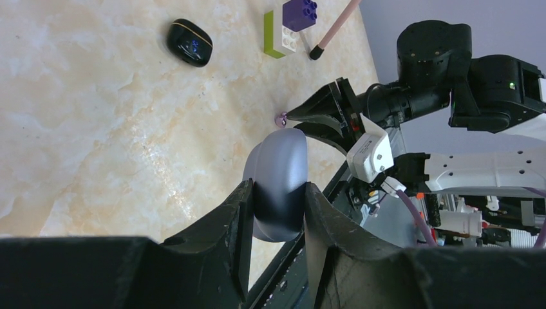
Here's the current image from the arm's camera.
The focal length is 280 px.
From where the camera is, is the pale purple rounded charging case seen at (278, 172) the more distant one compared to the surface at (517, 123)? Nope
Tell me how far into the scene the surface at (377, 206) sits, measured from the camera. Use mm. Roughly is fine. Spell it out. Seven hundred seventeen millimetres
Please give distance of the surface at (415, 186) from the pale purple rounded charging case seen at (278, 172). Use mm. Roughly is fine. Spell it out. Four hundred eighty millimetres
So which is further, the surface at (415, 186) or the surface at (21, 230)? The surface at (415, 186)
Distance between the surface at (384, 246) and the surface at (64, 164) please
Use mm. Roughly is fine. Spell it out. Two hundred seventy millimetres
What's nearer the camera in this picture, the surface at (384, 246) or the surface at (64, 164)? The surface at (384, 246)
Report the depth value at the surface at (390, 158). Use mm. Roughly is fine. Spell it out. Three hundred fourteen millimetres
